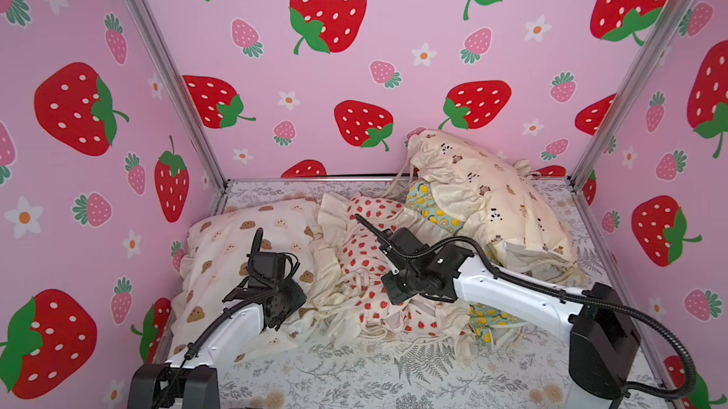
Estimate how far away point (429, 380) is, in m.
0.847
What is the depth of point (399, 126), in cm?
114.7
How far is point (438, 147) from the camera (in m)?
1.047
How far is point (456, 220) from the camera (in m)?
0.894
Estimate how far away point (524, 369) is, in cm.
86.0
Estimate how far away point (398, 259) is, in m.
0.672
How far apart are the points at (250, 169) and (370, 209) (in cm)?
46.3
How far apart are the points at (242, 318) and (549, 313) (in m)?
0.443
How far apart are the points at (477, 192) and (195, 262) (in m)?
0.724
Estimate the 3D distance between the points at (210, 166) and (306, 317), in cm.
62.8
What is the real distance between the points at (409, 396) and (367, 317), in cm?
19.4
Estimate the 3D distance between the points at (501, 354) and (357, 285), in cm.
37.7
